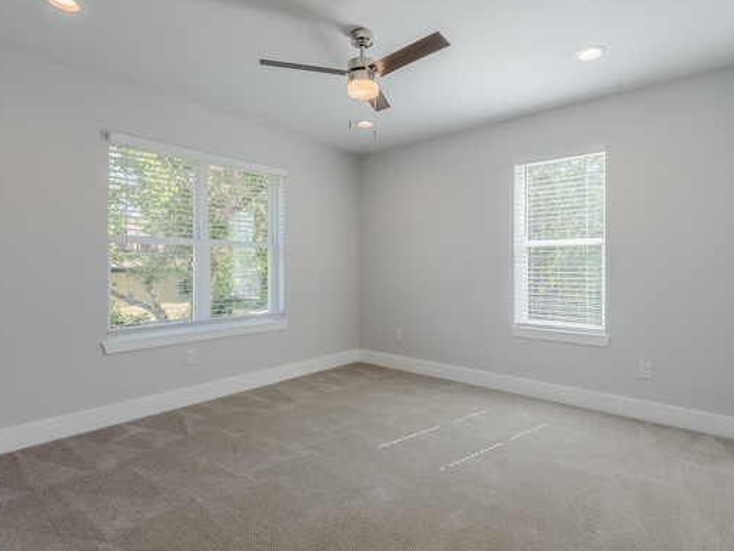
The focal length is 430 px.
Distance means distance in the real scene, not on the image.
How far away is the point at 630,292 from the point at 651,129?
1.27 meters

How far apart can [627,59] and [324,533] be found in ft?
11.0

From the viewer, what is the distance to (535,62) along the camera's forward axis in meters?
2.80

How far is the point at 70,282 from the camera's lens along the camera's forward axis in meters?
3.19

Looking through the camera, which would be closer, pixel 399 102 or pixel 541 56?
pixel 541 56

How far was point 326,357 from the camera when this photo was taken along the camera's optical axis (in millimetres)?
5025

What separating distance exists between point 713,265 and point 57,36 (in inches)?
179

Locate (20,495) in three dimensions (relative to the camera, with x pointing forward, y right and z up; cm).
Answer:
(238, -179, -114)

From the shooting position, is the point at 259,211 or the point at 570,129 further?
the point at 259,211

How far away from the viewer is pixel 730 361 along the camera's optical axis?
283 cm

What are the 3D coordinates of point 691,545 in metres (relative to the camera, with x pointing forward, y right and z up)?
(1.78, 1.40, -1.16)

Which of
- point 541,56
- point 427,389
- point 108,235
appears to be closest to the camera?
point 541,56

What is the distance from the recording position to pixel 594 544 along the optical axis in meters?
1.82

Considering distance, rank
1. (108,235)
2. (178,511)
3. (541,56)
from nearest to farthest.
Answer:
(178,511)
(541,56)
(108,235)

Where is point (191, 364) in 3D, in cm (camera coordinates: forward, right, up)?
(385, -152, -77)

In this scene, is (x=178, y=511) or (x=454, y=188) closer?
(x=178, y=511)

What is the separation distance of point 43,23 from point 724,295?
184 inches

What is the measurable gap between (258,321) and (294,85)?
7.57 feet

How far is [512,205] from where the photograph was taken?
3.94m

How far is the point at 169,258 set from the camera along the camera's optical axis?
12.4 ft

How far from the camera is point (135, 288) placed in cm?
361

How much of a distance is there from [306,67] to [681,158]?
2.74m

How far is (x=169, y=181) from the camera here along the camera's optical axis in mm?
3757
